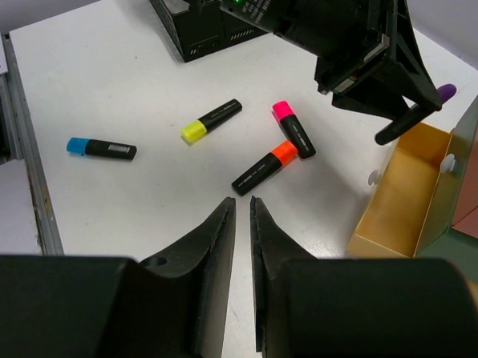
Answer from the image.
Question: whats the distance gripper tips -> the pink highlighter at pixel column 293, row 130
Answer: Approx. 333mm.

